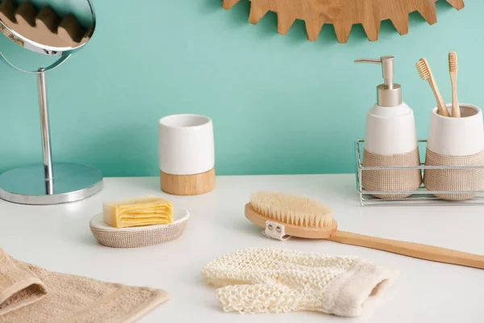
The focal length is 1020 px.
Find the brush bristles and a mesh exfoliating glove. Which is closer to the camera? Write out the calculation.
Brush bristles: pixel (291, 209), depth: about 126.4 cm
Mesh exfoliating glove: pixel (297, 282), depth: about 112.0 cm
Comparison: 112.0 < 126.4
Answer: mesh exfoliating glove
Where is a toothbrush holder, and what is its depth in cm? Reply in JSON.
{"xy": [186, 154], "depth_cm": 140.3}
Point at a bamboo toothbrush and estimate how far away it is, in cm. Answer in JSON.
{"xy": [454, 83], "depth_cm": 133.4}
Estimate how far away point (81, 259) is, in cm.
122.7
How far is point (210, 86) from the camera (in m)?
1.501
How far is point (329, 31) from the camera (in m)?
1.463
